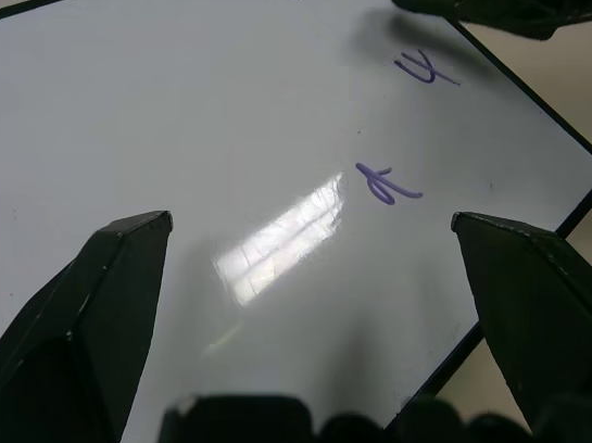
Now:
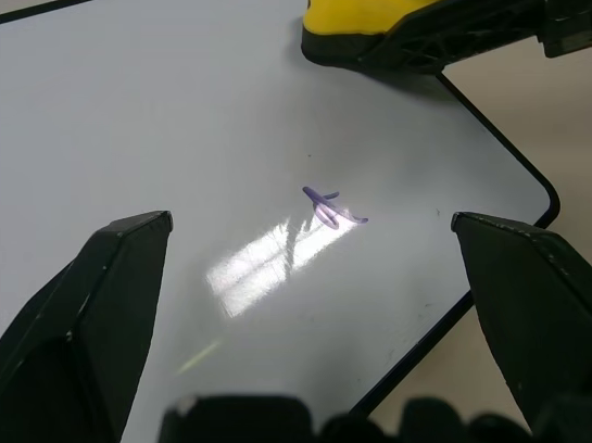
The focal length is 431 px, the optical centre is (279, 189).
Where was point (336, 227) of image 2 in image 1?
[390, 202]
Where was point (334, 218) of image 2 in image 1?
[388, 193]
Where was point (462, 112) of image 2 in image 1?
[507, 92]
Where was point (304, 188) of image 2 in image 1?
[357, 164]
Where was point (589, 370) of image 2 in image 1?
on the gripper
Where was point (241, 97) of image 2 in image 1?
[290, 76]
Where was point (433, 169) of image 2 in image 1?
[482, 148]
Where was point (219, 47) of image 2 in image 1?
[266, 27]
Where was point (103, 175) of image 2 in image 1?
[162, 151]
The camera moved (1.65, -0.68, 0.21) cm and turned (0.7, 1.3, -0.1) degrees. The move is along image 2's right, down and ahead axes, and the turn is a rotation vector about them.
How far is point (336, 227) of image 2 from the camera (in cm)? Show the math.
In image 1: (390, 202)
Lens distortion: small
With the camera's turn undone = (390, 202) rotated by (-0.7, -1.3, 0.1) degrees = (380, 207)
Shift in x = 380 - 336 = 44 px
Pixels from centre = 380 - 279 = 101 px
Depth = (focal length * move right - pixels from centre * move ahead) / shift = (431 * 1.65 - 101 * 0.21) / 44 = (711.15 - 21.21) / 44 = 689.94 / 44 = 15.7 cm
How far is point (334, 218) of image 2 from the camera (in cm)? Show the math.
In image 1: (388, 193)
Lens distortion: small
With the camera's turn undone = (388, 193) rotated by (-0.7, -1.3, 0.1) degrees = (378, 198)
Shift in x = 378 - 334 = 44 px
Pixels from centre = 378 - 279 = 99 px
Depth = (focal length * move right - pixels from centre * move ahead) / shift = (431 * 1.65 - 99 * 0.21) / 44 = (711.15 - 20.79) / 44 = 690.36 / 44 = 15.7 cm
